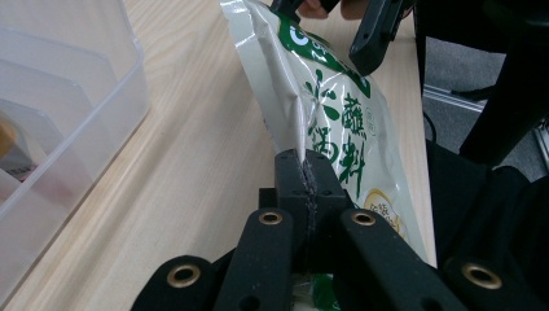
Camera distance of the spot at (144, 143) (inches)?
8.1
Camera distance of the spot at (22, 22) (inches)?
7.6
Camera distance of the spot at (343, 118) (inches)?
4.6
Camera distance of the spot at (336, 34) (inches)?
12.5
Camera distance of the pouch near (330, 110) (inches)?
4.5
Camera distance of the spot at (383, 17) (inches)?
5.6
